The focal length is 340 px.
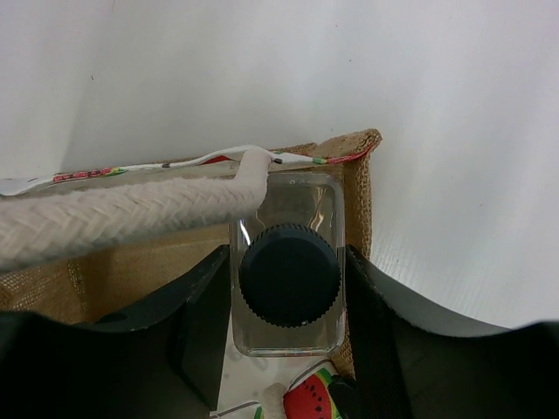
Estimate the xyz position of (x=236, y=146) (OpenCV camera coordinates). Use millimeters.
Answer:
(-40, -54, 288)

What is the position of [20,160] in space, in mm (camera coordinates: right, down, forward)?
(-219, -41, 280)

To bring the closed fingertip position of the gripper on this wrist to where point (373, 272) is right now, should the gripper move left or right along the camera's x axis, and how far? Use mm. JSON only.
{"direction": "right", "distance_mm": 28}

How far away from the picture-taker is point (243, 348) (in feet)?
0.452

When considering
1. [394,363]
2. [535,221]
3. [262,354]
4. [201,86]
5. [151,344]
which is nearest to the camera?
[151,344]

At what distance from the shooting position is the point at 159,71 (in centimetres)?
28.0

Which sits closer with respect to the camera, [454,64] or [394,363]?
[394,363]

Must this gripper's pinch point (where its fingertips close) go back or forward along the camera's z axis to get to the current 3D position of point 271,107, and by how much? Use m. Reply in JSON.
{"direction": "forward", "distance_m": 0.138}

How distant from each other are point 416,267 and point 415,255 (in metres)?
0.011

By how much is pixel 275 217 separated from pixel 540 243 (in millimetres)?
296

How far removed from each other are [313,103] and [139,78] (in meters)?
0.146

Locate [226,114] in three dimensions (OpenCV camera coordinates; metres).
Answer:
(-0.048, -0.080, 0.286)

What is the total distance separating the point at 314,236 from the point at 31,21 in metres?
0.310

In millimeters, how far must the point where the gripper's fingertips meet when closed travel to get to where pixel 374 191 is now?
170

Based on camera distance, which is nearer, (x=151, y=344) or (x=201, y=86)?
(x=151, y=344)

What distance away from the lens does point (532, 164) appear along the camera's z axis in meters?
0.301

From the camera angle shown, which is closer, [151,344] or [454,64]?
[151,344]

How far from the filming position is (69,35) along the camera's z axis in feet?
0.903

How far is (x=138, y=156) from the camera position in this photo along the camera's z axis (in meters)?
0.284

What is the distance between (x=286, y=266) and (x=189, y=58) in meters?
0.233

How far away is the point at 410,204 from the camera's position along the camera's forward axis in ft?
0.980

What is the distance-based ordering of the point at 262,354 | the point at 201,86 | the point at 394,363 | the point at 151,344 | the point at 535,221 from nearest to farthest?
the point at 151,344
the point at 394,363
the point at 262,354
the point at 201,86
the point at 535,221

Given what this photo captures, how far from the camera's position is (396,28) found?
288mm

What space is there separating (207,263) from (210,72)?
0.213 meters

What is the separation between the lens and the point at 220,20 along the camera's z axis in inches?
11.04

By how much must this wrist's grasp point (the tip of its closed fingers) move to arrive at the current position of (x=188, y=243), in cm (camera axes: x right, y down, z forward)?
(-8.2, 0.9, 13.8)

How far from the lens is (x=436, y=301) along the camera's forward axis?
0.306m
